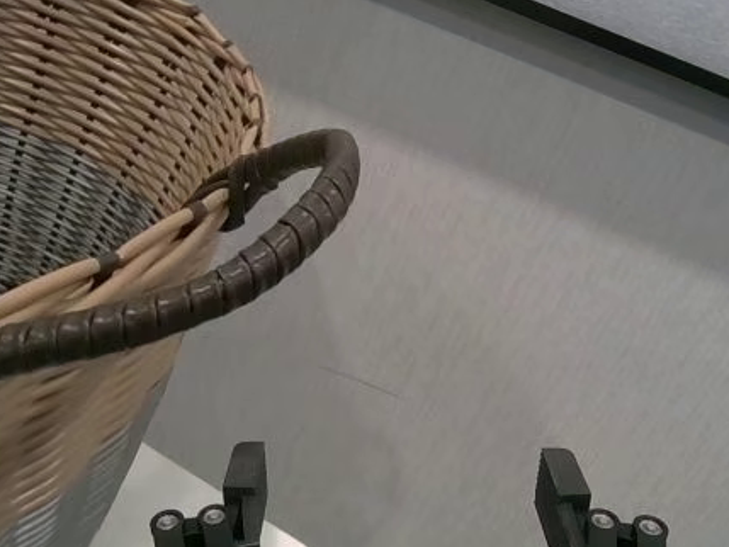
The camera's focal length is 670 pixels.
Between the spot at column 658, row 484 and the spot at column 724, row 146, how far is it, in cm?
31.2 centimetres
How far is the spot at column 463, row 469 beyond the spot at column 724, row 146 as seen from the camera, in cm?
13.6 centimetres
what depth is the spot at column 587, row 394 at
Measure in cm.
59.7 centimetres
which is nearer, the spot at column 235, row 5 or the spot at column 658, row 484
the spot at column 235, row 5
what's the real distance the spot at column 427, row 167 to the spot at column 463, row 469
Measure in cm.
29.4 centimetres
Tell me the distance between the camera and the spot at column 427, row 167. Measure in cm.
54.2 centimetres
